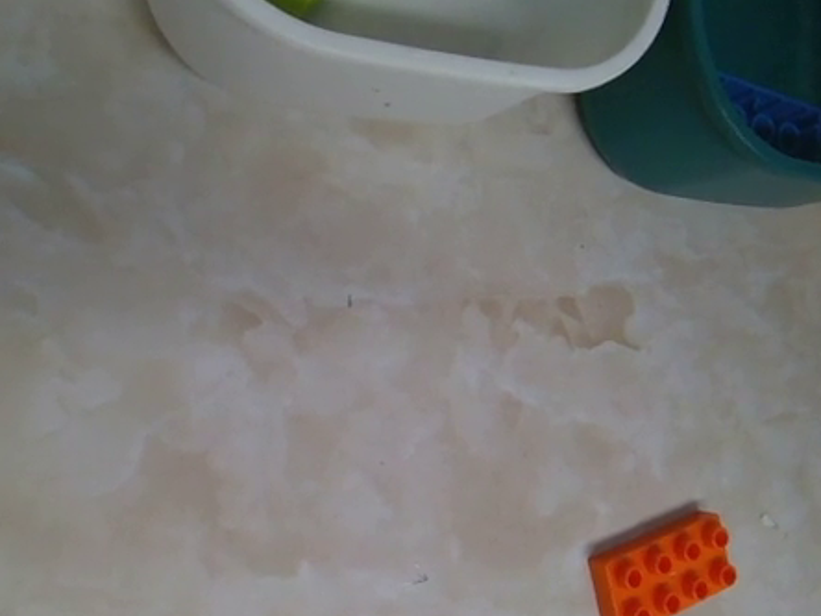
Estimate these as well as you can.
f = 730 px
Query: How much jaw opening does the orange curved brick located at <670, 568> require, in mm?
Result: About 33 millimetres.
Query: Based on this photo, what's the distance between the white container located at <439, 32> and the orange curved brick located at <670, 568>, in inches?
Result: About 8.7 inches.
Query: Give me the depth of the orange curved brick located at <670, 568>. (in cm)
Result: About 28.2 centimetres.
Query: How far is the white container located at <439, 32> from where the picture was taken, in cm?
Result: About 26.4 centimetres.
